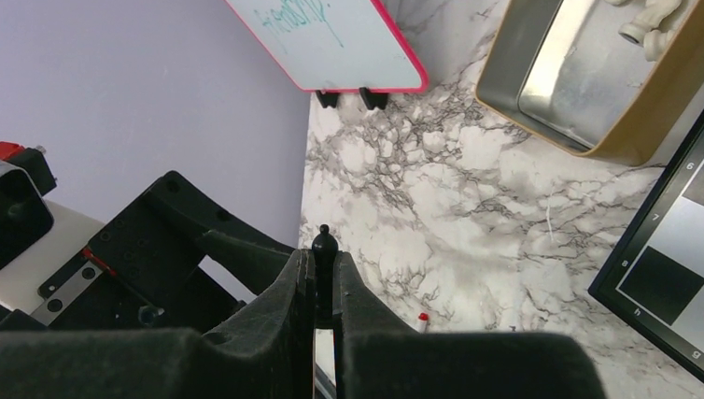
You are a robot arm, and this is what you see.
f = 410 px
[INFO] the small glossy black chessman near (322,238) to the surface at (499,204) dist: 0.250m
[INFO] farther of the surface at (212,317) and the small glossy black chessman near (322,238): the surface at (212,317)
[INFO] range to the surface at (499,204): 0.352m
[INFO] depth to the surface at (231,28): 0.736m
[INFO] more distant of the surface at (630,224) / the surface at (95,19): the surface at (95,19)
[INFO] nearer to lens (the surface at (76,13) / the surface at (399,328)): the surface at (399,328)
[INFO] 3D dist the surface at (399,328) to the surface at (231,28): 0.774m
